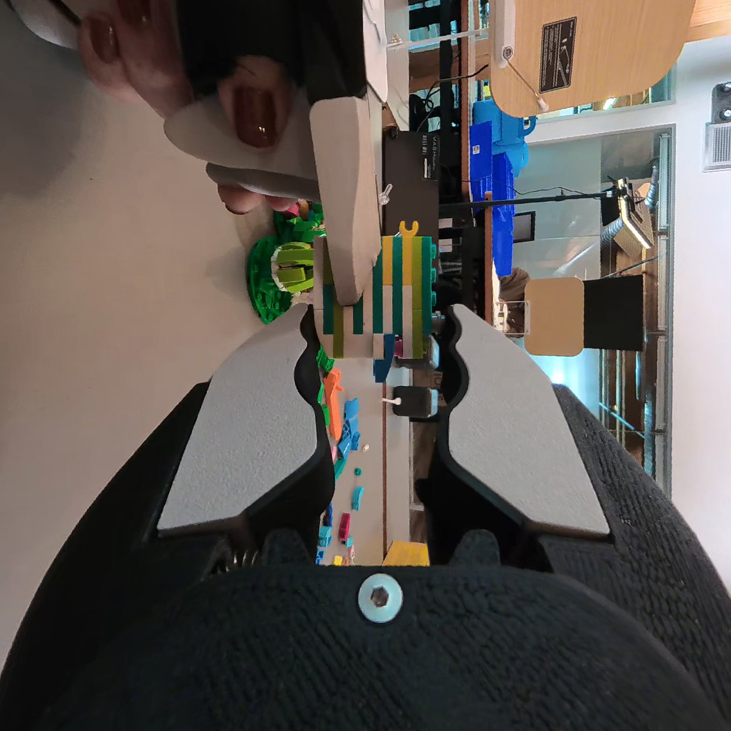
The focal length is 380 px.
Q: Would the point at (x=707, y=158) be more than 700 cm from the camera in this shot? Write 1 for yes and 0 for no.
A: 0
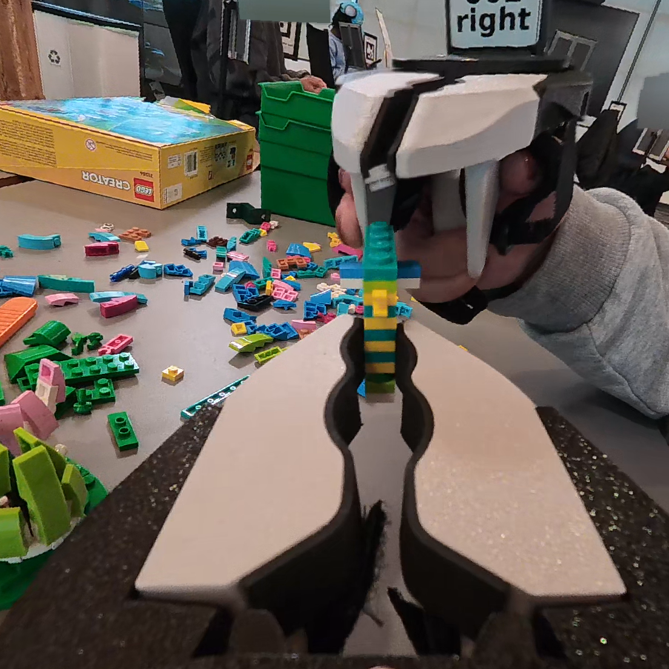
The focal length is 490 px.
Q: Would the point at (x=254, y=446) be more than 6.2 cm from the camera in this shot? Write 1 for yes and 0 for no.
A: 1
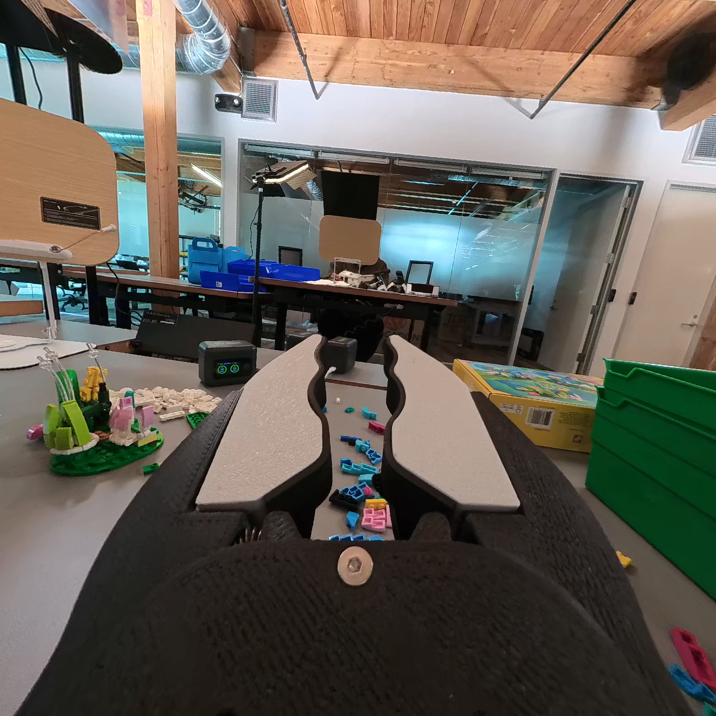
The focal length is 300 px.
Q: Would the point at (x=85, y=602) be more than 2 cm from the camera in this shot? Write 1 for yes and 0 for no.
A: 1
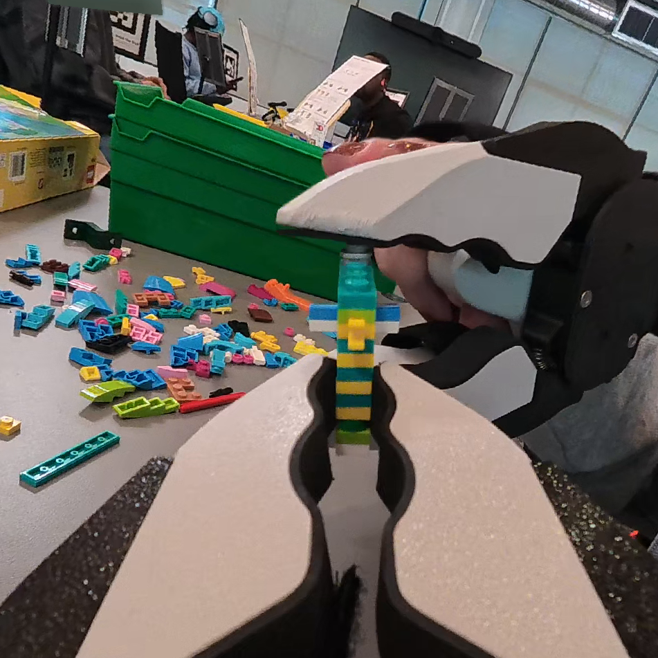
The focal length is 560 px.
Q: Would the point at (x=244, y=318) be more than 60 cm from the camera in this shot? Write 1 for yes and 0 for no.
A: 0
